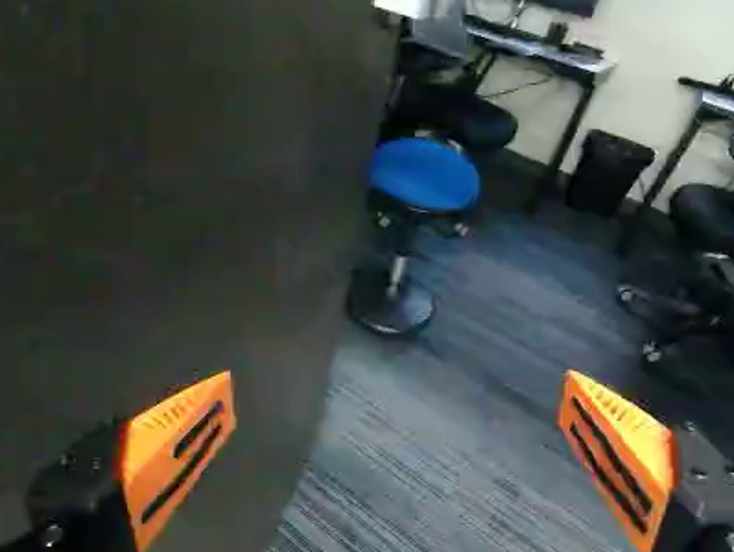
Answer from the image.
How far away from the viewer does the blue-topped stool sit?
1.20 m.
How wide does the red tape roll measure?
Not in view.
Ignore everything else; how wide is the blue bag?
Not in this picture.
